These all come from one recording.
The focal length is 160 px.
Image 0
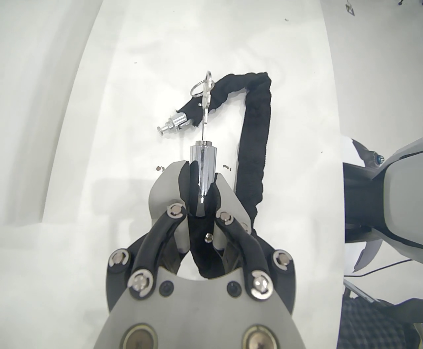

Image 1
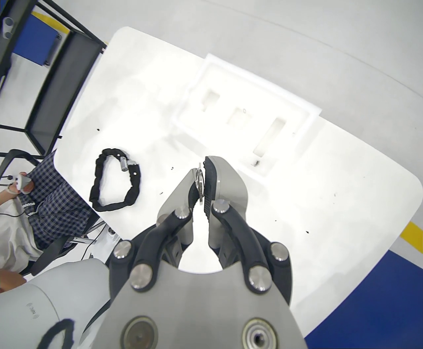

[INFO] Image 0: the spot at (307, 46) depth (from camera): 27.2 cm
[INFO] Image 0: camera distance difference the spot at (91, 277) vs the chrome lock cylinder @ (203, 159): 3.3 cm
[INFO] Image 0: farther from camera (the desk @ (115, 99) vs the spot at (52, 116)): the desk @ (115, 99)
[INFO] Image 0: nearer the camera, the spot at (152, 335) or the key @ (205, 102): the spot at (152, 335)
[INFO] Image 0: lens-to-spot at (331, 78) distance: 27.6 cm
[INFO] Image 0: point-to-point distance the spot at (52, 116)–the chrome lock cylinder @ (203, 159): 15.9 cm
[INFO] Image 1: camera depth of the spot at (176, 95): 46.4 cm
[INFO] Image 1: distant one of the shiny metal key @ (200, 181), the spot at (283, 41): the spot at (283, 41)
